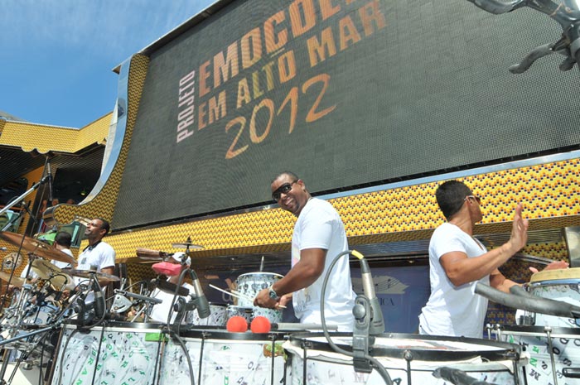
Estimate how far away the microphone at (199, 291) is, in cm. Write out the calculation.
Edges: (190, 269), (206, 317)
Real size across the line of sight ≈ 20.7 cm
Size in the image = sqrt((206 - 190)^2 + (317 - 269)^2) = 51 px
Focal length ≈ 400 px
Distance from the camera = focal length * real size / size in the image = 400 * 20.7 / 51 = 162.4 cm
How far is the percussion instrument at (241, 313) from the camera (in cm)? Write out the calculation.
Edges: (226, 312), (253, 315)
Real size across the line of sight ≈ 18.5 cm
Size in the image = sqrt((253 - 226)^2 + (315 - 312)^2) = 27 px
Distance from the camera = focal length * real size / size in the image = 400 * 18.5 / 27 = 274.1 cm
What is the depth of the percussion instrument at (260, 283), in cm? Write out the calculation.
Edges: (236, 278), (282, 277)
Real size across the line of sight ≈ 33.4 cm
Size in the image = sqrt((282 - 236)^2 + (278 - 277)^2) = 46 px
Distance from the camera = focal length * real size / size in the image = 400 * 33.4 / 46 = 290.4 cm
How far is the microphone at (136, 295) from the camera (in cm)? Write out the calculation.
Edges: (116, 291), (162, 303)
Real size across the line of sight ≈ 24.7 cm
Size in the image = sqrt((162 - 116)^2 + (303 - 291)^2) = 48 px
Distance from the camera = focal length * real size / size in the image = 400 * 24.7 / 48 = 205.8 cm
